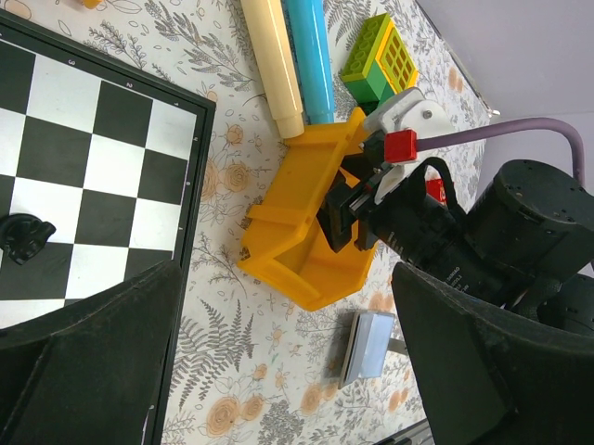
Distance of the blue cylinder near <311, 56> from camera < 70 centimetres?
yes

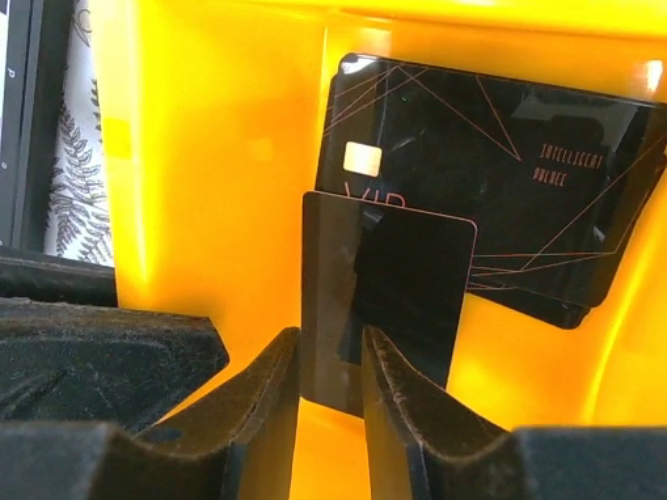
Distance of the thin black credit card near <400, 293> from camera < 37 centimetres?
yes

